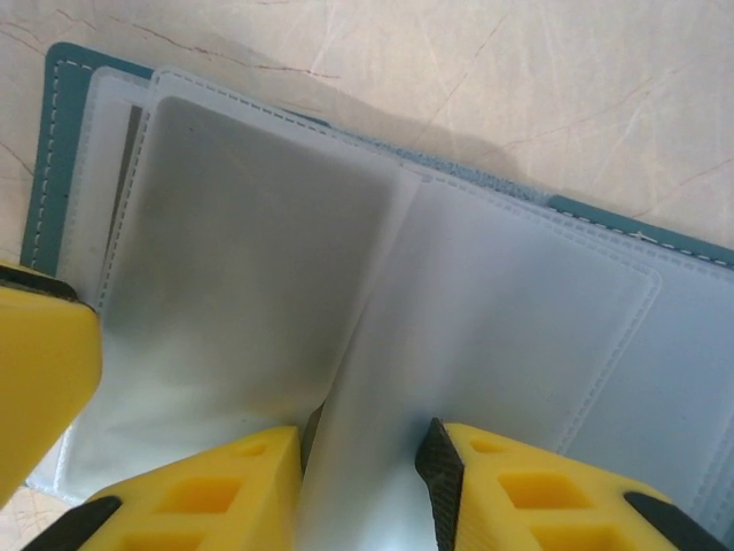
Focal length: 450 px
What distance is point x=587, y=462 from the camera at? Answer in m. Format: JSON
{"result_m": 0.083}

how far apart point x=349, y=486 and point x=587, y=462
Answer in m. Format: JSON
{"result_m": 0.045}

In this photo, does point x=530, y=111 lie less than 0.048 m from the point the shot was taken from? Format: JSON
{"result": false}

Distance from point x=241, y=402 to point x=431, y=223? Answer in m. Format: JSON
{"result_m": 0.051}

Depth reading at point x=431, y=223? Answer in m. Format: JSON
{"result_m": 0.079}

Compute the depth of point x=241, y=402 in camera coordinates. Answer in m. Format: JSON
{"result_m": 0.090}

